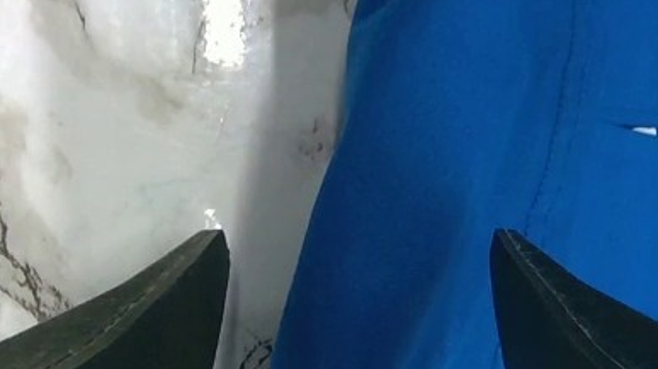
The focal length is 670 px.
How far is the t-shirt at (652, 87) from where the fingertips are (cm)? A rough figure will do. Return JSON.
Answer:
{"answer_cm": 13}
